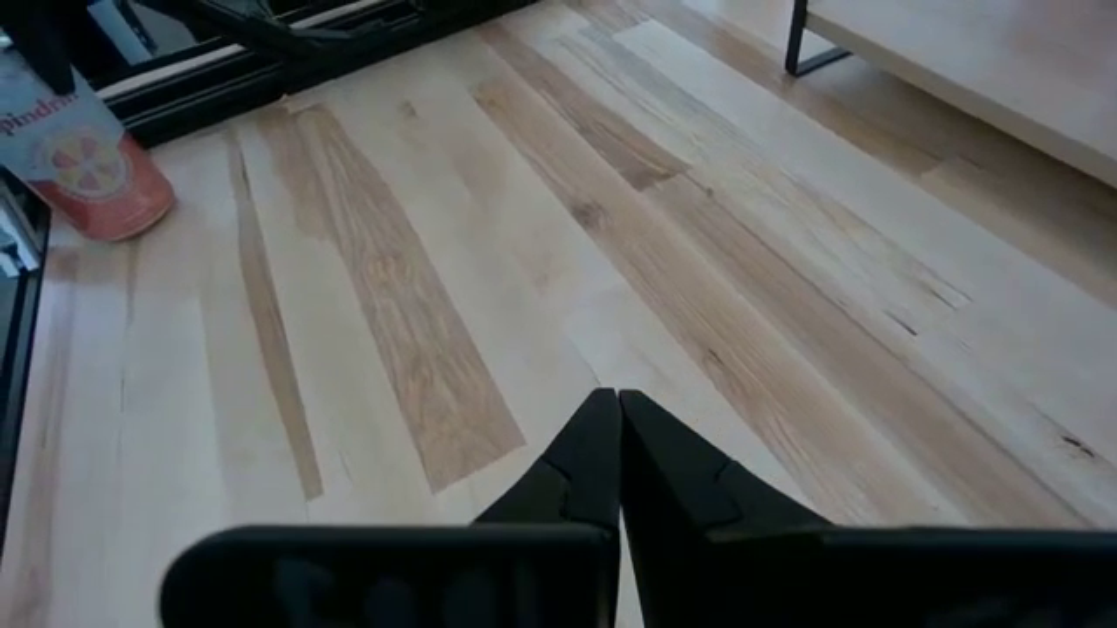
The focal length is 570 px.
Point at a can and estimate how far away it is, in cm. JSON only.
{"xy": [72, 154], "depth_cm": 34.1}
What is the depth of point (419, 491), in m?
0.249
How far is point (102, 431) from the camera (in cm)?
29.4
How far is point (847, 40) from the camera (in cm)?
35.1
